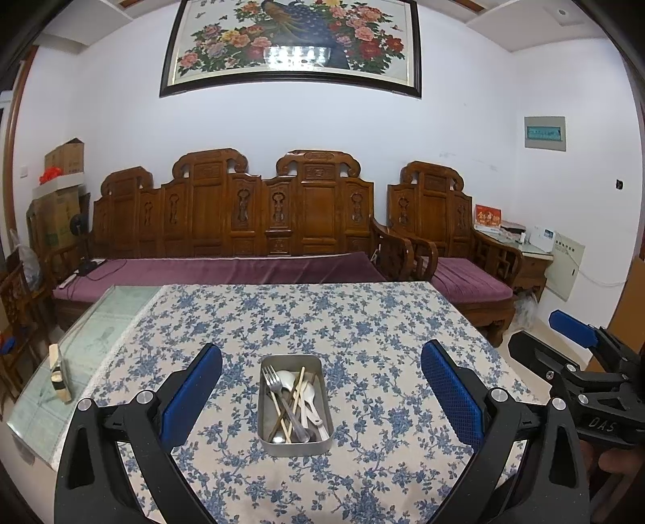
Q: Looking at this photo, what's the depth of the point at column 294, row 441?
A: 35.1 cm
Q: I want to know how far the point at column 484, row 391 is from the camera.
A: 6.9 cm
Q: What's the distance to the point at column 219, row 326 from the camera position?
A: 64.9 cm
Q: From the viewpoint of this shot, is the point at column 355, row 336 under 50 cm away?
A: no
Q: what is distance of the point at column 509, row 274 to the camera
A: 122.1 cm
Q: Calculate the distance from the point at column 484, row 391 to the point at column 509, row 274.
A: 159.4 cm
